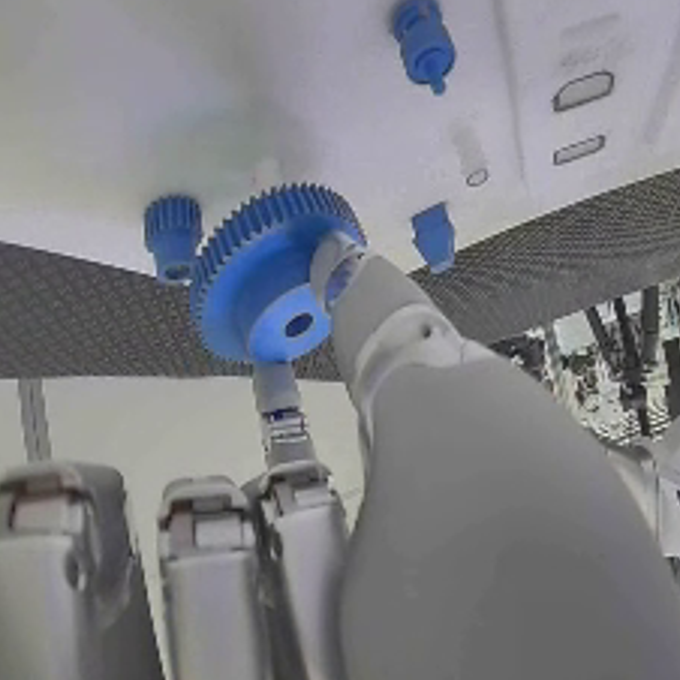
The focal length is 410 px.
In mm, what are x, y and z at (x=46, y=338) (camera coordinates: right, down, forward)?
(-174, -8, 210)

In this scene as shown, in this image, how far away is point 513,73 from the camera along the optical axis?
0.394 feet

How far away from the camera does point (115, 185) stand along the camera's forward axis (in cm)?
12.9

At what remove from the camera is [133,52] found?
90mm

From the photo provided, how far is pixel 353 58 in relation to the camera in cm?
11.3

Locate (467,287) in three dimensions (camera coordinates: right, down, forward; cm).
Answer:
(10.9, -3.8, 34.1)

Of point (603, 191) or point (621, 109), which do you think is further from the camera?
point (603, 191)

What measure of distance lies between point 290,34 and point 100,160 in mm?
66

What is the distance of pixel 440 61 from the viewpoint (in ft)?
0.33

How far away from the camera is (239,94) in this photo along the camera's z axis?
0.12 meters

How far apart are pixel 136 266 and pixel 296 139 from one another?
9.2 cm

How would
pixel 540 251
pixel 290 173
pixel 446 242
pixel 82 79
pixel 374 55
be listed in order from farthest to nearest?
pixel 540 251, pixel 446 242, pixel 290 173, pixel 374 55, pixel 82 79

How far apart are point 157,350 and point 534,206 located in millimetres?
266

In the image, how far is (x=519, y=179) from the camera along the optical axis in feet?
0.62

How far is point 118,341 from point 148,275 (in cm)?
8.6

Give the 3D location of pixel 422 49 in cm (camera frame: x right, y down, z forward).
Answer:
(2.0, -6.2, 9.7)

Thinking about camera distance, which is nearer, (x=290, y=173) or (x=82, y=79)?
(x=82, y=79)

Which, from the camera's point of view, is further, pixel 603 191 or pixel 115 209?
pixel 603 191

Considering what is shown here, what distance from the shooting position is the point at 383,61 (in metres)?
0.12

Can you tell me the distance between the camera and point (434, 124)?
0.15 metres

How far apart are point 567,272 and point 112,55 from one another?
390 mm

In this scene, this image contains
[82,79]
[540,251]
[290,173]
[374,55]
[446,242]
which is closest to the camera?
[82,79]
